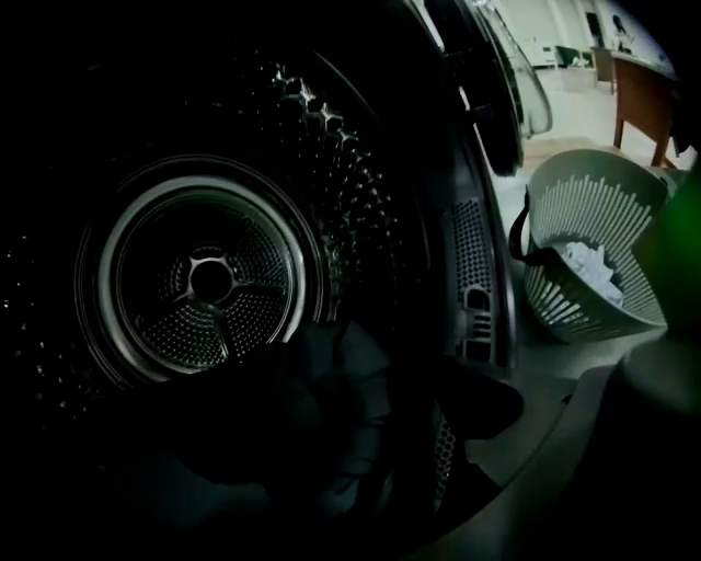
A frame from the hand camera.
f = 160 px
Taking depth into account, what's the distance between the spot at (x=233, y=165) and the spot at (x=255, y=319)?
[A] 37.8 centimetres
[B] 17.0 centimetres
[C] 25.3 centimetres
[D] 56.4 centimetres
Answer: A
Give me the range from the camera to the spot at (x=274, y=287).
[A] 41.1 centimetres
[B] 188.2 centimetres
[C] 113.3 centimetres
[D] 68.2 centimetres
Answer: A
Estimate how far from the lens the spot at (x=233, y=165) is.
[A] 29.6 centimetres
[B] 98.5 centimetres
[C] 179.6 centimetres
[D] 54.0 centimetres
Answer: A
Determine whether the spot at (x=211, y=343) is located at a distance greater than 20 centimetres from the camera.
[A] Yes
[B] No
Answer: A
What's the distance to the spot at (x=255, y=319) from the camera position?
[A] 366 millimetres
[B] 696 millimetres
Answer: A
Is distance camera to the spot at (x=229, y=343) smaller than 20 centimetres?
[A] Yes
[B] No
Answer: B
